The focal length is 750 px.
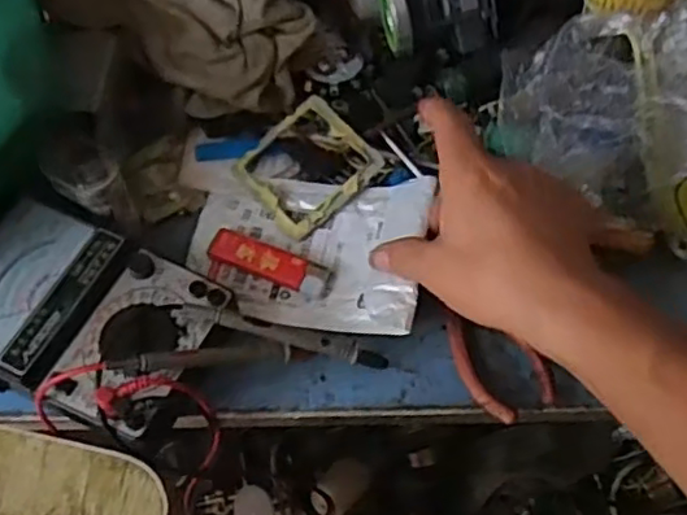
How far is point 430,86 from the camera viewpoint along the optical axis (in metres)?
0.548

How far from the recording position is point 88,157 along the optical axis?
1.549ft

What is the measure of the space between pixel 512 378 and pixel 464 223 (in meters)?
0.128

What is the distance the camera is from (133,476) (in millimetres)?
434

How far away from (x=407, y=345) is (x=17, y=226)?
264mm

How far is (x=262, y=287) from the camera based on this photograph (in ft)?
1.650

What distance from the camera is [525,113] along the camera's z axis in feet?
1.729

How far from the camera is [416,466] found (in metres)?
0.786

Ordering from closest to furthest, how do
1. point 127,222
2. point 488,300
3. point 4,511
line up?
point 488,300, point 4,511, point 127,222

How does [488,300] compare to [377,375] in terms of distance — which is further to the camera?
[377,375]

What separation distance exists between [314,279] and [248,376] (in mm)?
75

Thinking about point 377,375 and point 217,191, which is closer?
point 377,375

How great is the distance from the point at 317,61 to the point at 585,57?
0.189m

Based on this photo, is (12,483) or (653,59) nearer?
(12,483)

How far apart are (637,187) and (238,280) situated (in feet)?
0.901

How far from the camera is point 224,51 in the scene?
0.541m

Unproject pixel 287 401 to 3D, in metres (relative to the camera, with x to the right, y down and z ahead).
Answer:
(-0.035, 0.091, 0.465)

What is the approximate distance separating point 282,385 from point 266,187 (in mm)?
146

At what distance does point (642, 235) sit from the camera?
47.9cm

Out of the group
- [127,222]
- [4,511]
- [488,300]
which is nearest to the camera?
[488,300]

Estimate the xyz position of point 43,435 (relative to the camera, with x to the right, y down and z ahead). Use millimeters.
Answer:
(-181, 108, 451)

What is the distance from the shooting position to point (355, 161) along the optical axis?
0.536 meters

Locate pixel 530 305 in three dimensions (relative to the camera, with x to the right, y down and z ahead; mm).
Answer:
(92, 24, 366)
